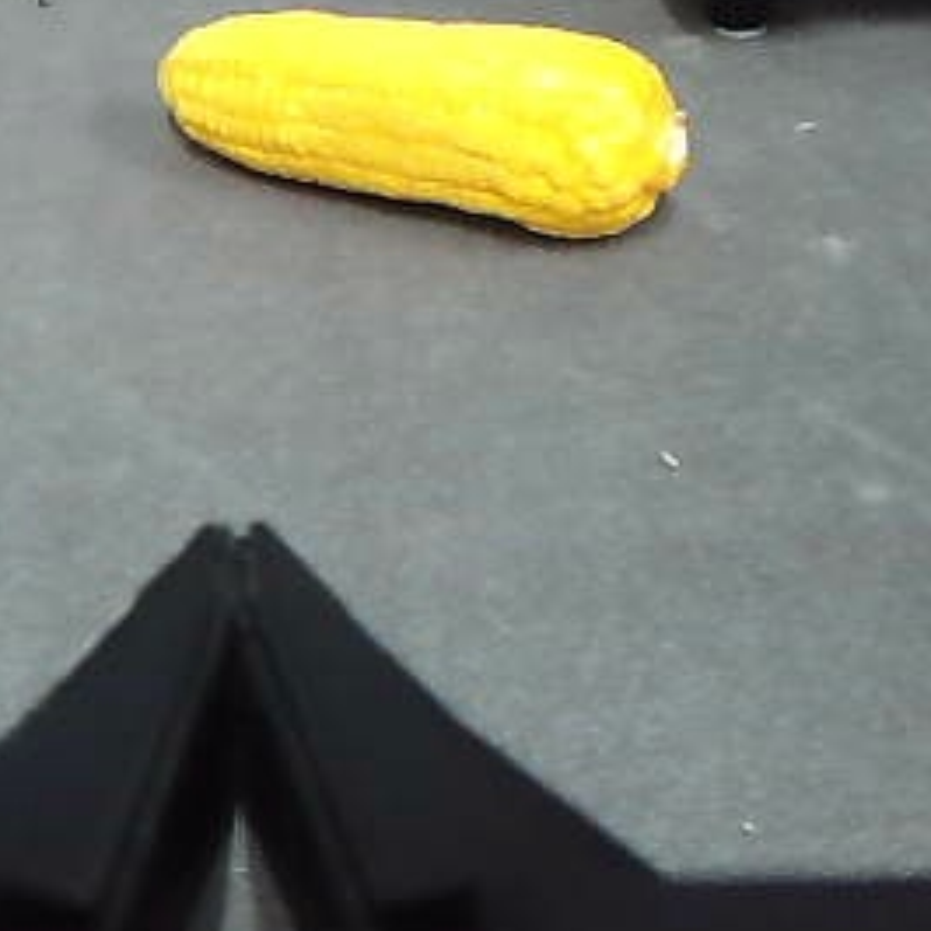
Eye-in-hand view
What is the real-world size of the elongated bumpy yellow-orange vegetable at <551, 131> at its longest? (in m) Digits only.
0.130
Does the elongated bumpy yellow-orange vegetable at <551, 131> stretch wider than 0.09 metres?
no
